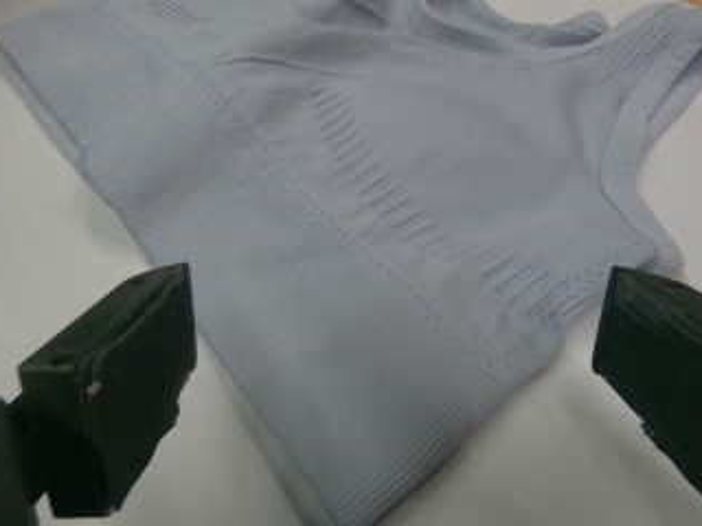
- farther from camera (the point at (161, 259) vs the point at (654, 345)): the point at (161, 259)
- farther from camera (the point at (178, 323) vs the point at (542, 231)): the point at (542, 231)
- farther from camera (the point at (284, 329) vs the point at (40, 126)): the point at (40, 126)
- sensor-to-point at (288, 64) distance: 20 cm
- the point at (654, 345) to the point at (288, 64) straight line: 17 cm
- Euclidean the point at (284, 329)–the point at (178, 323): 7 cm
